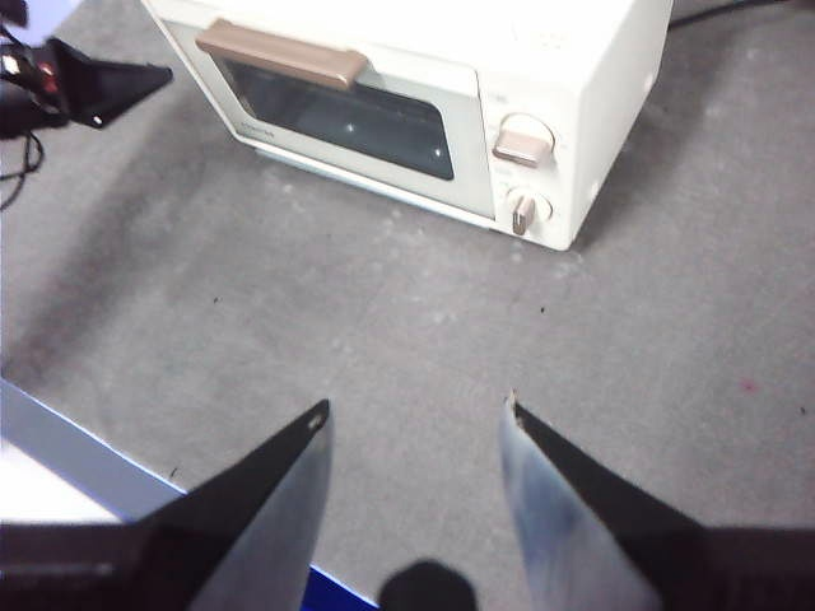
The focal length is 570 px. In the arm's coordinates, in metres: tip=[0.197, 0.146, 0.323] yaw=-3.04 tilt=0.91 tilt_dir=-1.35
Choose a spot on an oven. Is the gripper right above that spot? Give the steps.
Oven: at (420, 89)
Spot straight below the gripper: (478, 568)
Error right in the image ≈ -0.017 m
Error up in the image ≈ 0.273 m
Image right, in the arm's axes = (cos(yaw), sin(yaw)) = (cos(-3.04), sin(-3.04)) = (-0.995, -0.101)
Image up, in the arm's axes = (-sin(yaw), cos(yaw)) = (0.101, -0.995)
Move = error right * image right + error up * image up = -0.017 * (-0.995, -0.101) + 0.273 * (0.101, -0.995) = (0.044, -0.270) m
New position = tip + move = (0.197, 0.146) + (0.044, -0.270) = (0.241, -0.124) m
Length of the move = sqrt(0.044^2 + (-0.270)^2) = 0.274 m
Lined up (within 0.02 m)? 0.274 >= 0.02, so no
